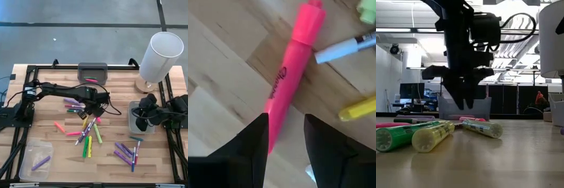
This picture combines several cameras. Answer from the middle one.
To point straight at the pink marker located at column 289, row 75, the robot's hand shifts in its camera picture up.
As far as I can tell, the pink marker located at column 289, row 75 is 12.2 centimetres from the camera.
